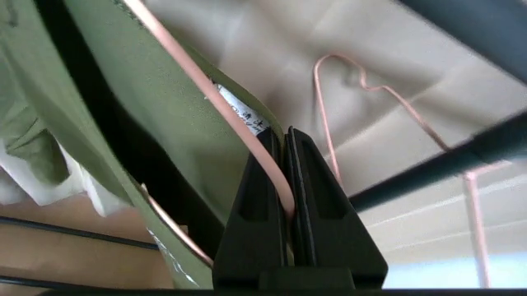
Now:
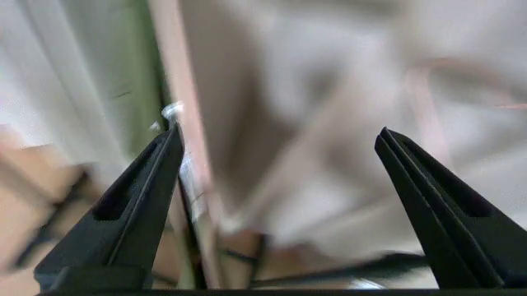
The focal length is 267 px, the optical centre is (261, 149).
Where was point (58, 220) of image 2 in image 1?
out of view
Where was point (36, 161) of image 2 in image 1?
out of view
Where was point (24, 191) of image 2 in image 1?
out of view
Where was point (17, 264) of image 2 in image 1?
out of view
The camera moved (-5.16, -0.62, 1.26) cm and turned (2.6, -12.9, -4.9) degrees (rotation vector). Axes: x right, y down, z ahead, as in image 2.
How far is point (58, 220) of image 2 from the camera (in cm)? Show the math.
Same point in image 1: out of view, so can't triangulate
Estimated depth ≈ 88.6 cm
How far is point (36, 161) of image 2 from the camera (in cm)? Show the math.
Same point in image 1: out of view, so can't triangulate
Estimated depth ≈ 93.2 cm
